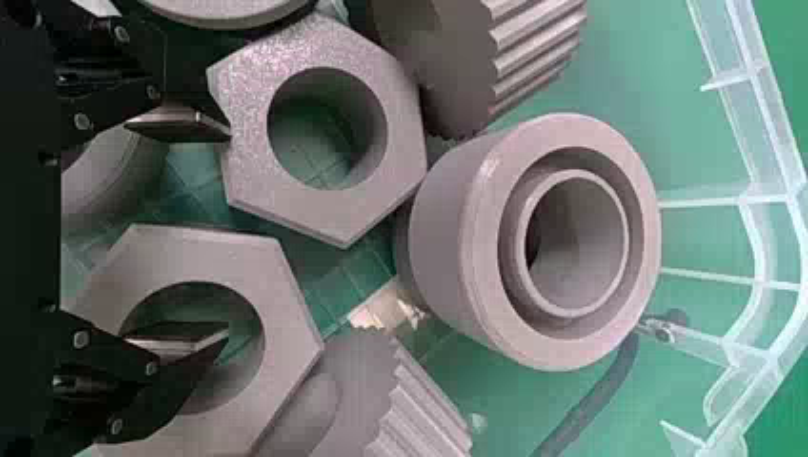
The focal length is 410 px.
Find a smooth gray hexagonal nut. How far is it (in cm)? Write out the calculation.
Pixel: (313, 61)
Edge pixels: (226, 145), (420, 116)
Size in pixels = √((420 - 226)² + (145 - 116)²) = 196 px
Actual size ≈ 8.1 cm
Depth = focal length × actual size / size in pixels = 410 × 8.1 / 196 = 16.9 cm
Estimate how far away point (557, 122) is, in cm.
14.9
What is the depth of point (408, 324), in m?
0.240
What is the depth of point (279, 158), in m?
0.213
